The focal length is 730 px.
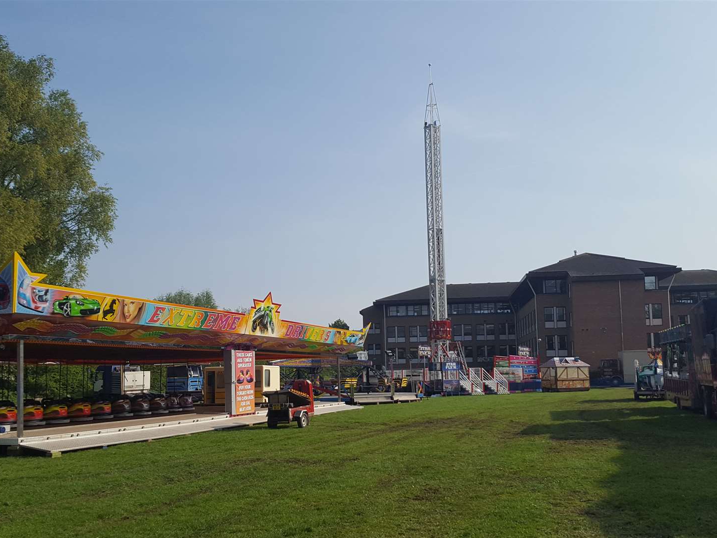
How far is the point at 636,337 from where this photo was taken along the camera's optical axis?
257 feet

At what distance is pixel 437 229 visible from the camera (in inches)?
3142

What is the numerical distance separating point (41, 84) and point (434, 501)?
31.8m

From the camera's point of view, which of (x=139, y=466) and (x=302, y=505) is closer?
(x=302, y=505)

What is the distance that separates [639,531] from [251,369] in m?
22.8

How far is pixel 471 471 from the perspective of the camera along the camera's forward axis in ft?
43.7

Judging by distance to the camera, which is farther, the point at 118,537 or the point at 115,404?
the point at 115,404

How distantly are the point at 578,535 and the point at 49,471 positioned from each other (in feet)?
36.1

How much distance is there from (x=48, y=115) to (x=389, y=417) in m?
21.4

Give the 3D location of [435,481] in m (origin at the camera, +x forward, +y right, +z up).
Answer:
(12.39, 1.29, -3.58)

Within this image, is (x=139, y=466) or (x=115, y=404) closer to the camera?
(x=139, y=466)

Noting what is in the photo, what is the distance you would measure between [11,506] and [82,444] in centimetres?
800

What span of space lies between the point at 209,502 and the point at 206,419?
53.4 feet

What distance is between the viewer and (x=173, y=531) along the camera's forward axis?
30.3ft

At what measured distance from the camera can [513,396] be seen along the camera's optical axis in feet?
152

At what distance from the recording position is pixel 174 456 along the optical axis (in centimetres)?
1696

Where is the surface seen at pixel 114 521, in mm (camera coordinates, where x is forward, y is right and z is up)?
(9985, -3391, -3512)

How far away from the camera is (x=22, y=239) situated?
30.6 m

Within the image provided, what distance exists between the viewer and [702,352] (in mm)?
23436

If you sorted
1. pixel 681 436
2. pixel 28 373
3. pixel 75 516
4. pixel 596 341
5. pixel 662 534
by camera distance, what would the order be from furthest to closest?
pixel 596 341 > pixel 28 373 > pixel 681 436 > pixel 75 516 > pixel 662 534

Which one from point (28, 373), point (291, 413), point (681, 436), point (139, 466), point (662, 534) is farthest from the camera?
point (28, 373)

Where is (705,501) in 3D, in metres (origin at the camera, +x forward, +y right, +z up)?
(10.41, 4.77, -3.20)

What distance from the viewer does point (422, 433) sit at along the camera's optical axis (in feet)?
69.6
